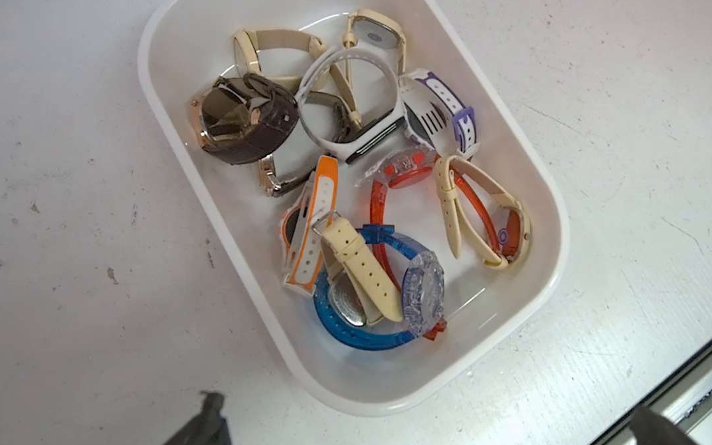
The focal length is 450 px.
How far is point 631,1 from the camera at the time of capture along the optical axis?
31.8cm

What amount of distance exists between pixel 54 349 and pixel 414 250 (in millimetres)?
213

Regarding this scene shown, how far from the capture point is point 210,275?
0.964 feet

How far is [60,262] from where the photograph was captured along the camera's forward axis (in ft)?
0.981

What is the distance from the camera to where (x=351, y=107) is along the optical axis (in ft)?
0.962

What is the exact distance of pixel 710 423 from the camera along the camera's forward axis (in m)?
0.264

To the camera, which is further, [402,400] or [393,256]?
[393,256]

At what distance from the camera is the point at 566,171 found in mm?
296

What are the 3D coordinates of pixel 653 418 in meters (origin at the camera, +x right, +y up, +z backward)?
(0.060, -0.037, -0.084)

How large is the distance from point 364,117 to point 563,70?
15.4 centimetres

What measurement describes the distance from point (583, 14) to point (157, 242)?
0.340 meters

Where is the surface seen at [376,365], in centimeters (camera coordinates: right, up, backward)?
(1.4, -7.7, -26.6)

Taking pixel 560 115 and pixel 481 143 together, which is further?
pixel 560 115

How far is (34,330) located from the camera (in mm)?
292

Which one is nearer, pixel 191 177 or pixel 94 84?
pixel 191 177

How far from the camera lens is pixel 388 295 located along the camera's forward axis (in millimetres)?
246

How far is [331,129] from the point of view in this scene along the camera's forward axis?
0.297m

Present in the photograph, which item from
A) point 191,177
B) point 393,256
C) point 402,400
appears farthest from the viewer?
point 393,256

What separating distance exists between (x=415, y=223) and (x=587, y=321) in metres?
0.129

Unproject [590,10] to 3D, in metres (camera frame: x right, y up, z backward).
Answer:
(0.185, 0.156, -0.317)

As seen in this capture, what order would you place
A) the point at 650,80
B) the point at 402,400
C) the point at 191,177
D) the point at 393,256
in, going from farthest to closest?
the point at 650,80 → the point at 393,256 → the point at 191,177 → the point at 402,400

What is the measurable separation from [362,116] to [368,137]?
39 mm

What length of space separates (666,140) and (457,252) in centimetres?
19.1
